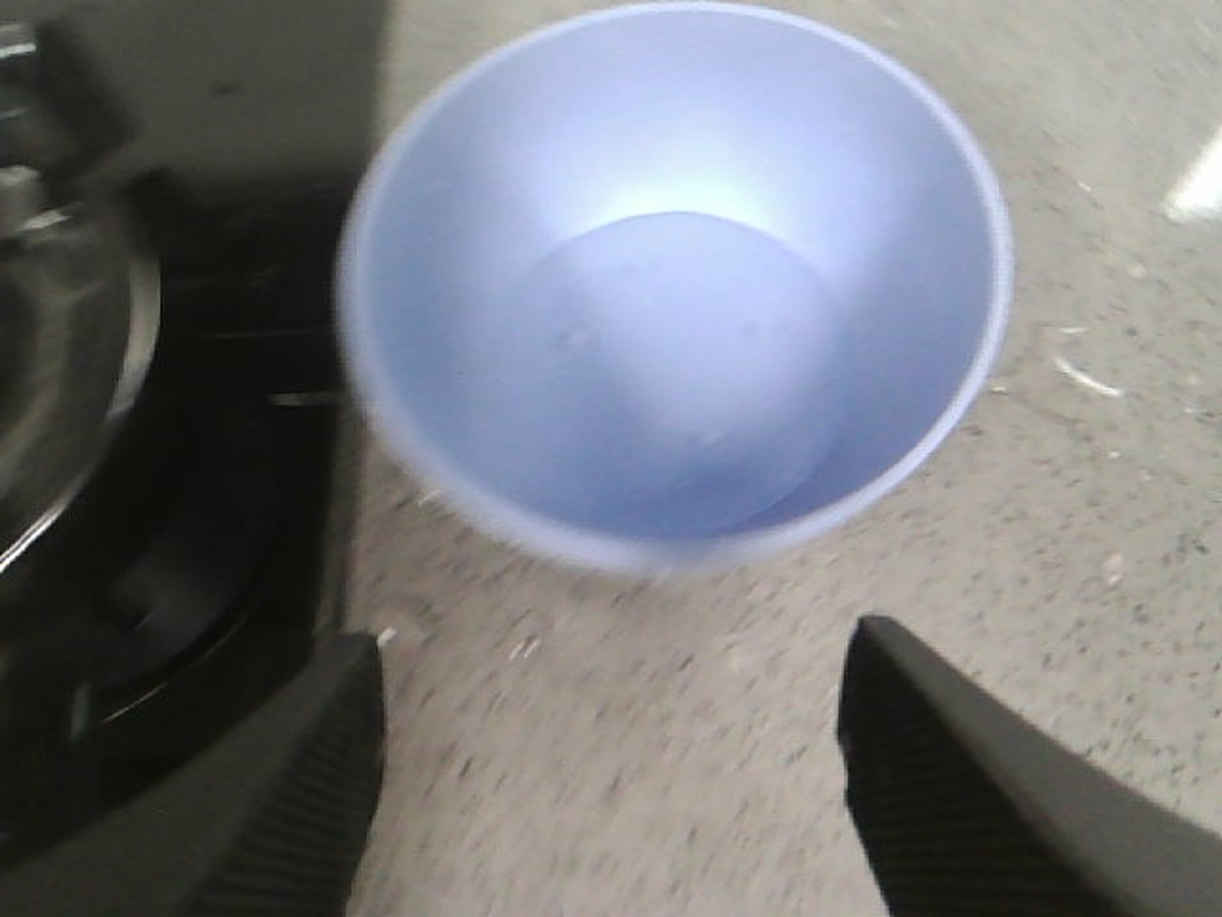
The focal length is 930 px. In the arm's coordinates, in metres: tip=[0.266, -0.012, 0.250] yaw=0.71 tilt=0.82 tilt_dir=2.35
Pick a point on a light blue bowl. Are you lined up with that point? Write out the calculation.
Light blue bowl: pixel (669, 287)
Going straight down, the gripper lands at: (670, 796)
Error right in the picture ~ 0.009 m
Error up in the picture ~ 0.144 m
Picture right, in the arm's axes = (cos(yaw), sin(yaw)) = (cos(0.71), sin(0.71)) = (0.758, 0.652)
Picture up, in the arm's axes = (-sin(yaw), cos(yaw)) = (-0.652, 0.758)
Move = error right * picture right + error up * picture up = 0.009 * (0.758, 0.652) + 0.144 * (-0.652, 0.758) = (-0.087, 0.115) m
New position = tip + move = (0.266, -0.012) + (-0.087, 0.115) = (0.179, 0.103) m
Distance to move = sqrt((-0.087)**2 + 0.115**2) = 0.144 m
Lined up (within 0.02 m)? 0.144 >= 0.02, so no
